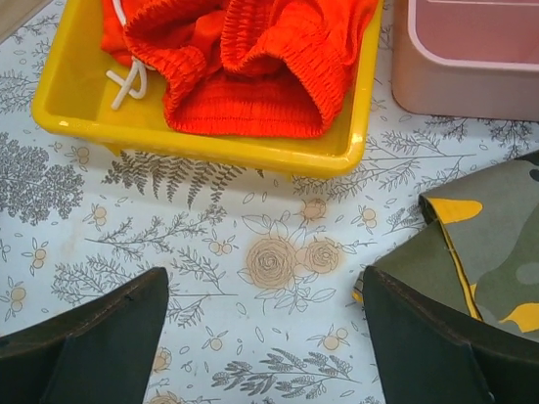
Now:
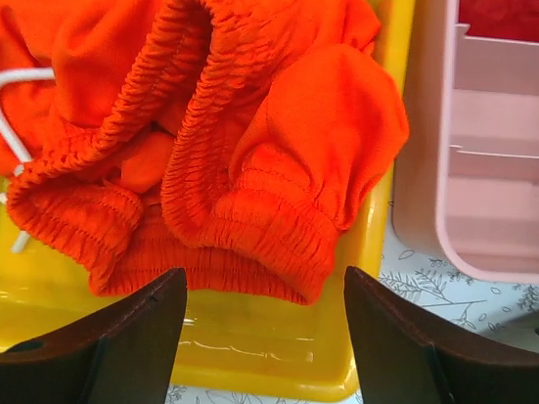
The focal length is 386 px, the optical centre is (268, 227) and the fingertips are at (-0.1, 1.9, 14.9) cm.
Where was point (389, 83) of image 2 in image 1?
out of view
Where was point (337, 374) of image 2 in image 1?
[342, 154]
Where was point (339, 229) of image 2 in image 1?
[345, 62]
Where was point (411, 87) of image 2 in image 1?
out of view
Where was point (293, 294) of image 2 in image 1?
[312, 123]
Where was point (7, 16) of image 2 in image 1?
out of view
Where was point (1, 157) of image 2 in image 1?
[116, 36]
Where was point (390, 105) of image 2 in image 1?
out of view
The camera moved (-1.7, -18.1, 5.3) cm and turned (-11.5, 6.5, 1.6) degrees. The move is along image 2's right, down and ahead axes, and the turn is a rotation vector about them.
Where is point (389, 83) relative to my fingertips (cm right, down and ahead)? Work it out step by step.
Match in image 1: out of view, so can't triangulate
Estimated depth ≈ 18.0 cm
Right of the camera = (x - centre x) · depth / focal length = (389 - 268) · 18.0 / 386 = 5.6 cm
Down from the camera = (y - centre y) · depth / focal length = (83 - 227) · 18.0 / 386 = -6.7 cm
From the fingertips = (right, down, depth) - fingertips = (5.6, -6.7, 18.0) - (-0.1, 1.9, 14.9) = (5.7, -8.6, 3.1) cm
Between the fingers? no
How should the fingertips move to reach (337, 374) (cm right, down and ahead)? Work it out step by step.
Match in image 1: (342, 154)
Lens distortion: small
Without the rotation = (342, 154) rotated by (11.5, -6.5, -1.6) degrees = (297, 70)
Parallax in y = 70 - 374 = -304 px
Pixels from centre = 70 - 227 = -157 px
Depth = (focal length · move down - pixels from centre · move ahead) / parallax = (386 · (-18.1) - (-157) · 5.3) / (-304) = (-6986.6 - (-832.1)) / (-304) = -6154.5 / (-304) = 20.2 cm
Right of the camera = (x - centre x) · depth / focal length = (337 - 268) · 20.2 / 386 = 3.6 cm
Down from the camera = (y - centre y) · depth / focal length = (374 - 227) · 20.2 / 386 = 7.7 cm
From the fingertips = (right, down, depth) - fingertips = (3.6, 7.7, 20.2) - (-0.1, 1.9, 14.9) = (3.7, 5.8, 5.3) cm
Between the fingers? no
